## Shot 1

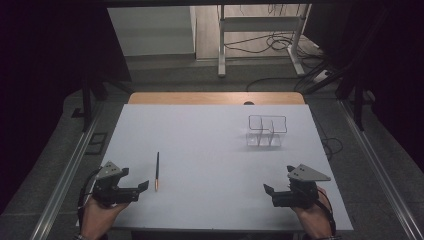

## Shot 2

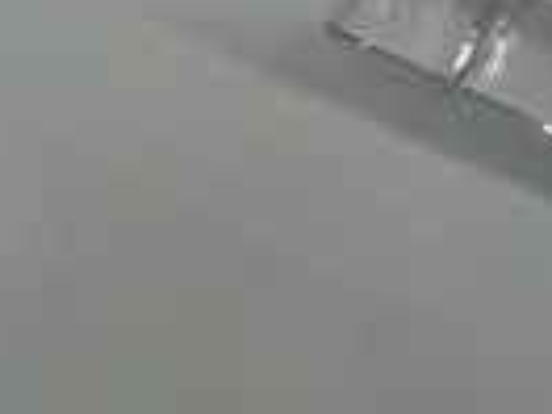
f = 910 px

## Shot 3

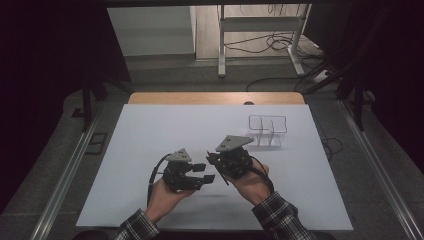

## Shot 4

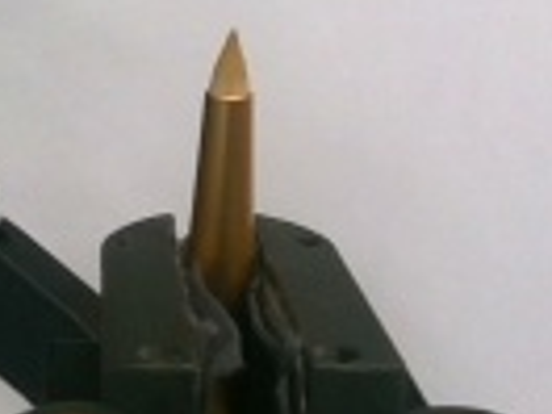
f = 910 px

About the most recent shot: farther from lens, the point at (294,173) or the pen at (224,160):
the point at (294,173)
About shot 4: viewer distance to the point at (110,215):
29.1 cm
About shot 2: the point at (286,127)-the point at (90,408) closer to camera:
the point at (90,408)
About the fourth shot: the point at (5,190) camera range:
29.2 cm
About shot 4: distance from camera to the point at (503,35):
37.1 cm
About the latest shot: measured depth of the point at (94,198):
29.4 cm
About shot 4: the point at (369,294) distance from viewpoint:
28.6 cm
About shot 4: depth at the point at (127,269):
9.6 cm
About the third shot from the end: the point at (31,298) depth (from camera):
20.4 cm
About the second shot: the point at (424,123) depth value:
26.4 cm
